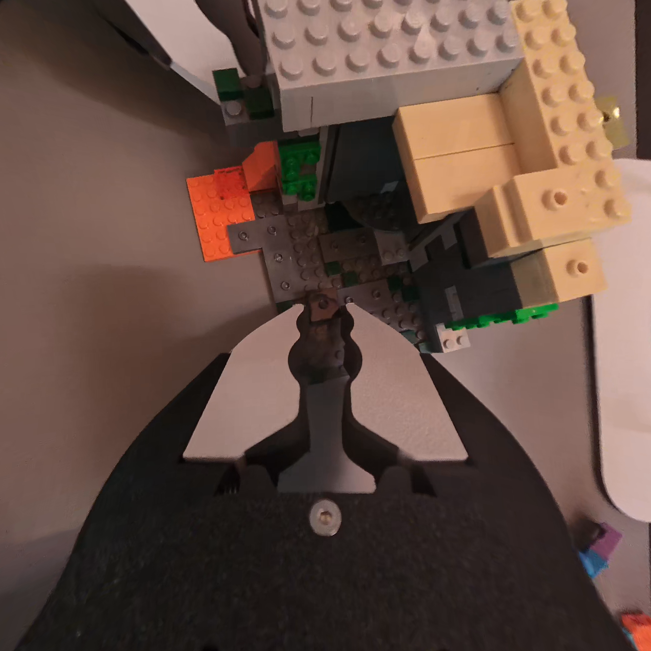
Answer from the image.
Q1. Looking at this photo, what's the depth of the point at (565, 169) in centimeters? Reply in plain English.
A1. Depth: 6.7 cm.

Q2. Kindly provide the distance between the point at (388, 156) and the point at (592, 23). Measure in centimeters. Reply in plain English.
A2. They're about 23.0 cm apart.

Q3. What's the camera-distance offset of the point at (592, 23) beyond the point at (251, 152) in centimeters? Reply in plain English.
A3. Around 3.0 cm deeper.

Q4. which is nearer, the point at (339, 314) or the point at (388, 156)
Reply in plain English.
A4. Looks like the point at (388, 156).

